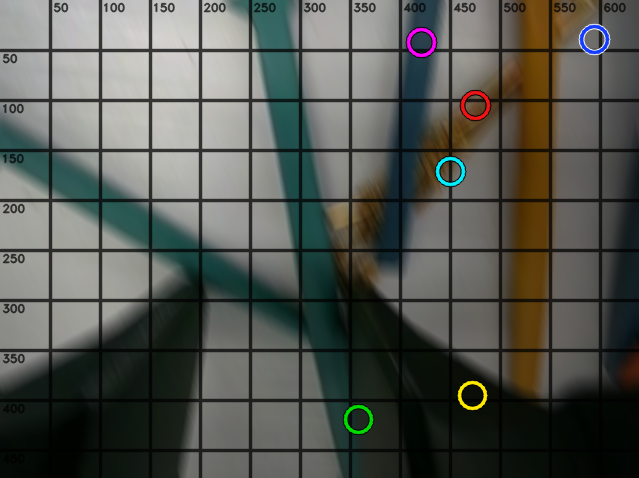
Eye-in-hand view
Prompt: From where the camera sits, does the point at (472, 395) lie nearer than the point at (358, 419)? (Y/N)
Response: Y

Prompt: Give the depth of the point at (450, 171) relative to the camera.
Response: 0.143 meters

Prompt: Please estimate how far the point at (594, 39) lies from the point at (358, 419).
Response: 0.096 meters

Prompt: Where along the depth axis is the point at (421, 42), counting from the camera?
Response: 0.127 meters

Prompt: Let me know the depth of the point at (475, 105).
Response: 0.135 meters

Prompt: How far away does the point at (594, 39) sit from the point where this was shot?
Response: 0.134 meters

